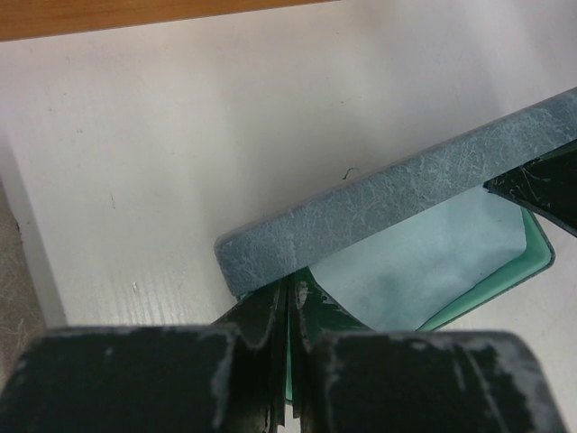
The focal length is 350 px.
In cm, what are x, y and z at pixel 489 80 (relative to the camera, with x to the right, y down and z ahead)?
(12.2, -8.4, 21.6)

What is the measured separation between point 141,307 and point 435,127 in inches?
7.31

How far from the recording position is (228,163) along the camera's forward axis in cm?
18.2

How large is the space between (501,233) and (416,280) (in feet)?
0.20

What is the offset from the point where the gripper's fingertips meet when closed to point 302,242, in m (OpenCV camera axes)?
(0.005, -0.012, -0.051)

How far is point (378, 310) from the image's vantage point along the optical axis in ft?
0.57

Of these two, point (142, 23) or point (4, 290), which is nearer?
point (4, 290)

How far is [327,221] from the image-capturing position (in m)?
0.10

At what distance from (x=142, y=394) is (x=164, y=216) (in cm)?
15.2

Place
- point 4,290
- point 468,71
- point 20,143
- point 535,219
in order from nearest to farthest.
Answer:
point 4,290
point 20,143
point 535,219
point 468,71

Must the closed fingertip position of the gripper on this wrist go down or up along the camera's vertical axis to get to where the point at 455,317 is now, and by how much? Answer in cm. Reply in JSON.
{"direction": "down", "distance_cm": 3.4}

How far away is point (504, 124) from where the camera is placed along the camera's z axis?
11.4 centimetres

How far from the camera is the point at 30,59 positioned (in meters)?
0.17

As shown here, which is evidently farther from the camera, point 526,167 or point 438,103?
point 438,103

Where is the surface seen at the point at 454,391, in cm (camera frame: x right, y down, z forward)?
(1.4, 1.5, 3.0)

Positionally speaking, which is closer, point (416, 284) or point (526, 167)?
point (526, 167)

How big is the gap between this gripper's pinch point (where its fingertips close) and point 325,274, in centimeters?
2.6

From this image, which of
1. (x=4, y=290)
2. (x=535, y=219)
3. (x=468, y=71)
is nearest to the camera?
(x=4, y=290)

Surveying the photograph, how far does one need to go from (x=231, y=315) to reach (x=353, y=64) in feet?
0.55

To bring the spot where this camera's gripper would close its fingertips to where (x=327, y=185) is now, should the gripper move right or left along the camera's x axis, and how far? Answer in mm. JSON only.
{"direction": "right", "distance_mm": 20}

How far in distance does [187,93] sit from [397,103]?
0.383 feet

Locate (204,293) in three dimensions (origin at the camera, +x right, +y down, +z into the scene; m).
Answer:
(-0.044, 0.038, 0.171)

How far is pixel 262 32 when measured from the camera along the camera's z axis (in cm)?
19.6

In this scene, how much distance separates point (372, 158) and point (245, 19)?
0.345ft

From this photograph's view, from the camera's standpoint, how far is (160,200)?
0.17 m

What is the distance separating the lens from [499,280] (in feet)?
0.61

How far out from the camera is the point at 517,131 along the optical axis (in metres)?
0.12
